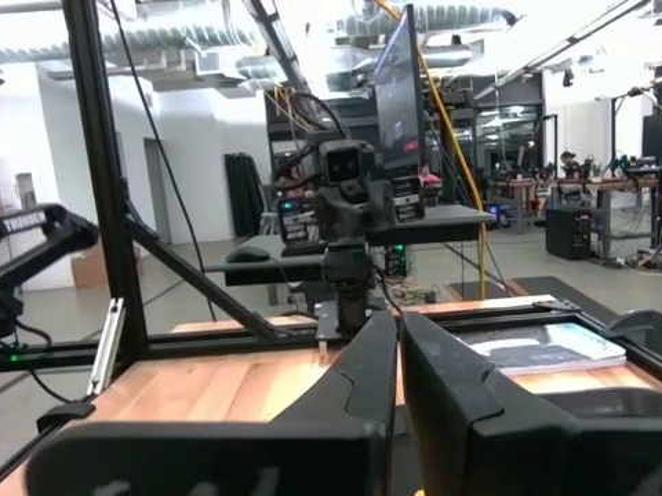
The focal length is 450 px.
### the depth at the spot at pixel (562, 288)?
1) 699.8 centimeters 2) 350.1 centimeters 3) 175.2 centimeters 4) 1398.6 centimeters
2

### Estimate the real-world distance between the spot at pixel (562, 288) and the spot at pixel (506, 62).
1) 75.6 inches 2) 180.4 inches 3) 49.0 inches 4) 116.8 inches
4

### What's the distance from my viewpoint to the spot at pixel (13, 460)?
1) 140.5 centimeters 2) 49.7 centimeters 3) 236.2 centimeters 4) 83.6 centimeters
2

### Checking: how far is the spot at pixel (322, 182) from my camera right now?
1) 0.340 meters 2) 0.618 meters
2

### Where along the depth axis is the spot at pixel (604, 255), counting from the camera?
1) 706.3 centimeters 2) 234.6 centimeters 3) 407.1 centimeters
3

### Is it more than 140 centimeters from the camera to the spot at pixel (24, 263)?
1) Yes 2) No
2

